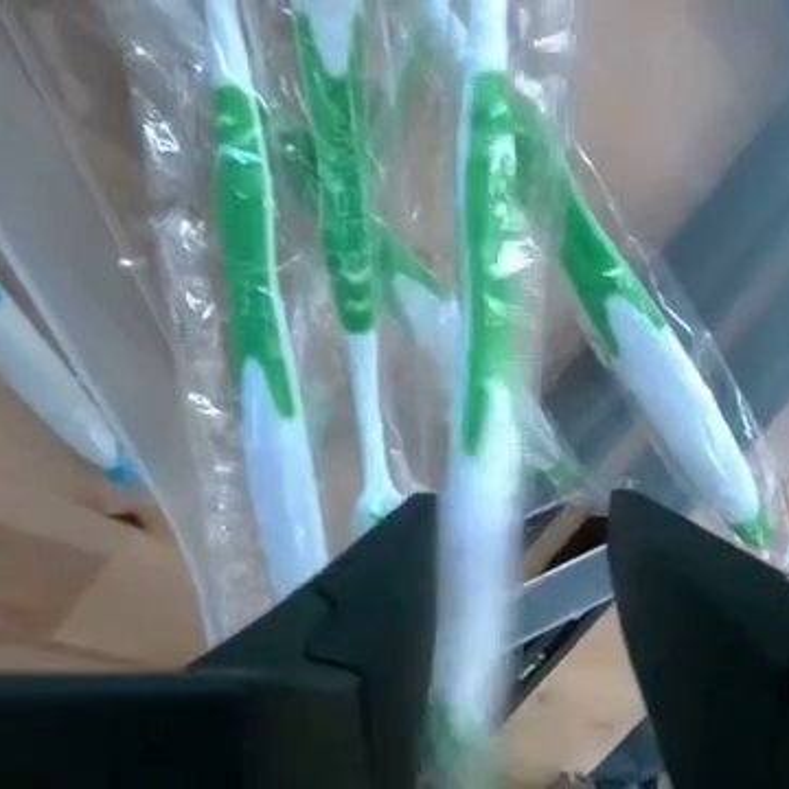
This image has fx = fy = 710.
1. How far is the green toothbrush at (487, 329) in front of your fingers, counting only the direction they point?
0.019 meters
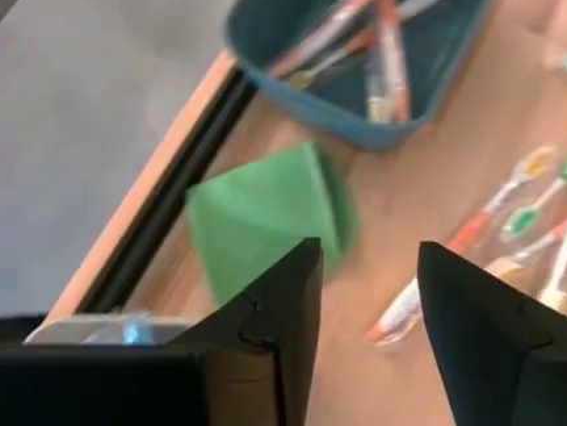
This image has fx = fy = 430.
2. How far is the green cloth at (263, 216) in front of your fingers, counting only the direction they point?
0.174 meters
